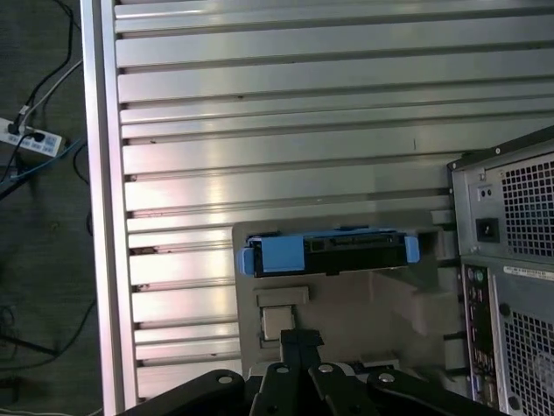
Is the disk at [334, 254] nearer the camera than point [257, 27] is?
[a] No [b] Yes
b
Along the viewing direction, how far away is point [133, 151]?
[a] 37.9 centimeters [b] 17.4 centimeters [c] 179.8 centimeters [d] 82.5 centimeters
a
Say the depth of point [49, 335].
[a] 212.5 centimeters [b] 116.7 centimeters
b
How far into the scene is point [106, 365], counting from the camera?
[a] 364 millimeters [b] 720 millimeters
a
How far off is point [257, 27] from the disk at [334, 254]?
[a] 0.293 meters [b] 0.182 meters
a
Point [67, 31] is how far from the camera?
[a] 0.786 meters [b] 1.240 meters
b
